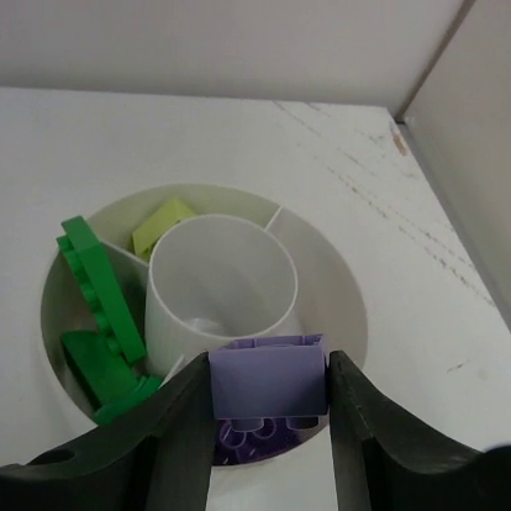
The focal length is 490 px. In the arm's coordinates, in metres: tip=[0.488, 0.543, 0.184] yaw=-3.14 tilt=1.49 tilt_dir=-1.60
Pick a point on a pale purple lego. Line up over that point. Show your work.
Pale purple lego: pixel (265, 377)
Going straight down, the gripper lands at: (274, 362)
Gap right in the image: about -0.006 m
Gap up in the image: about -0.011 m
Image right, in the arm's axes = (cos(yaw), sin(yaw)) = (cos(-3.14), sin(-3.14)) = (-1.000, -0.002)
Image up, in the arm's axes = (-sin(yaw), cos(yaw)) = (0.002, -1.000)
Move = gap right * image right + gap up * image up = -0.006 * (-1.000, -0.002) + (-0.011) * (0.002, -1.000) = (0.006, 0.011) m
Goal = tip + move = (0.488, 0.543) + (0.006, 0.011) = (0.494, 0.554) m
Distance to move = sqrt(0.006^2 + 0.011^2) = 0.013 m
Lined up already (within 0.02 m)? 0.013 < 0.02, so yes
